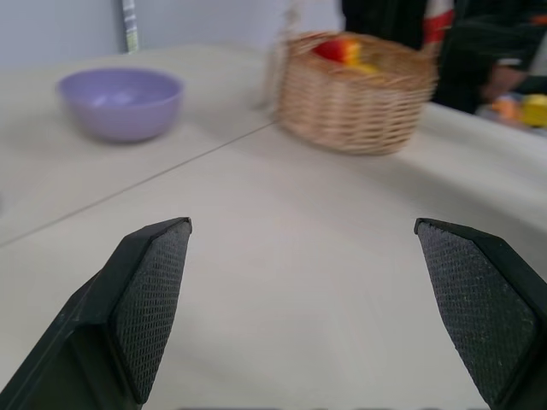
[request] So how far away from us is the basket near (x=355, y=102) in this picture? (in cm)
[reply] 37.3 centimetres.
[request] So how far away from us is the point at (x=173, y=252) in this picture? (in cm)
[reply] 8.9 centimetres.
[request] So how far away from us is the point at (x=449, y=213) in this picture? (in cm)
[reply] 33.6 centimetres.
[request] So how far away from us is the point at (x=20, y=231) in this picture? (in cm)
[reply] 24.9 centimetres.
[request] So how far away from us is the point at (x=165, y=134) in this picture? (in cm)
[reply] 39.8 centimetres.
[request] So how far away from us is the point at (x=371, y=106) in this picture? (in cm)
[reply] 37.6 centimetres.
